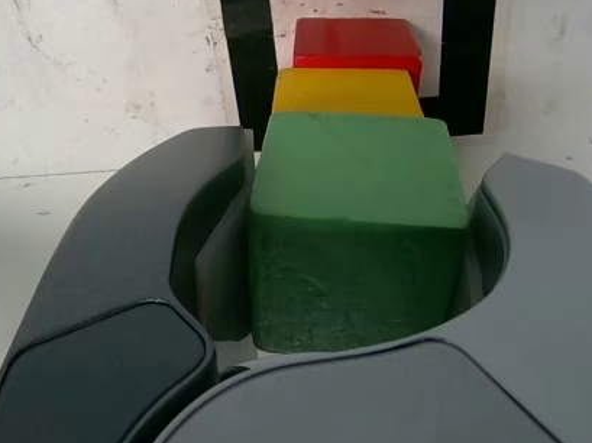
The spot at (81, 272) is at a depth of 79 mm.
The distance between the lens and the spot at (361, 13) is 204 mm.
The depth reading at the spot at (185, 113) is 227 mm.
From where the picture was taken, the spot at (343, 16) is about 204 mm away.
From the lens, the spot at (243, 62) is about 215 mm away.
